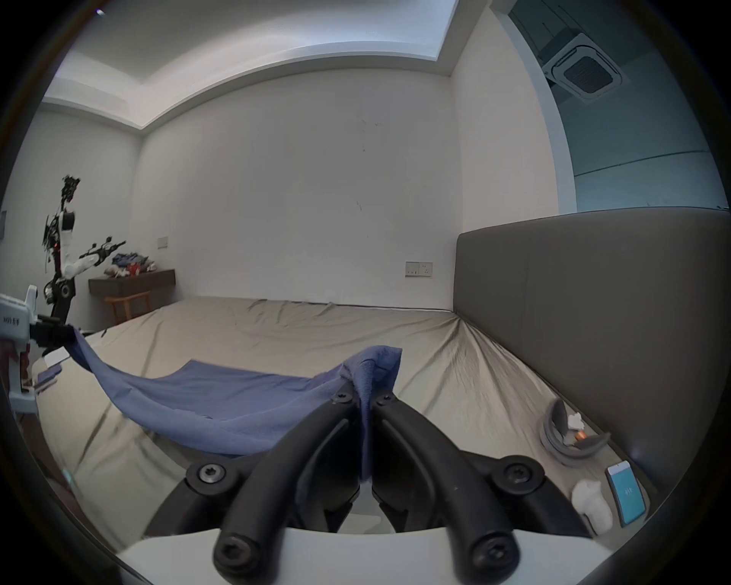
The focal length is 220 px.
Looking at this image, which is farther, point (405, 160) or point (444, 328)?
point (405, 160)

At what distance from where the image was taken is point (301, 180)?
1.259 m

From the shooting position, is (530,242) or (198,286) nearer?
(530,242)

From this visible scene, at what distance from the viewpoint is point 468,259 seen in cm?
110.2

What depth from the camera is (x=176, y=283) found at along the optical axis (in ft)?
4.664

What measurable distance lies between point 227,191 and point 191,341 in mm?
1155

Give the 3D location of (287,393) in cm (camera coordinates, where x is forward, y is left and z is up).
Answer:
(47.3, 19.2, -24.8)

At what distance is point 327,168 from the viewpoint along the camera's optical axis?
4.072 ft

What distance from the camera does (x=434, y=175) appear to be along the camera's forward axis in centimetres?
122.3

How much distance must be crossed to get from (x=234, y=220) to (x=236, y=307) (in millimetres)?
634

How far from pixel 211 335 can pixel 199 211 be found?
1.170 meters

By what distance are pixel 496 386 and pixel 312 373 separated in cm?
53.8

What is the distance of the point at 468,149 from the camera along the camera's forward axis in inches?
41.96

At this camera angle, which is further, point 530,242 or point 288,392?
point 530,242

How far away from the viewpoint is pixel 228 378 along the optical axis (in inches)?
19.92

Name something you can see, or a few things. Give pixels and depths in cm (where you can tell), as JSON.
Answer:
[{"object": "phone", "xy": [627, 497]}, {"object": "shirt", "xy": [238, 405], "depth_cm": 40.7}, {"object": "grey curled band", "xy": [565, 439]}, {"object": "white bottle", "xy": [590, 505]}]

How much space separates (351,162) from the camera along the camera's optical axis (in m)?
1.228

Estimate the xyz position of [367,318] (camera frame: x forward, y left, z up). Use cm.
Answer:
(113.3, -1.1, -13.5)
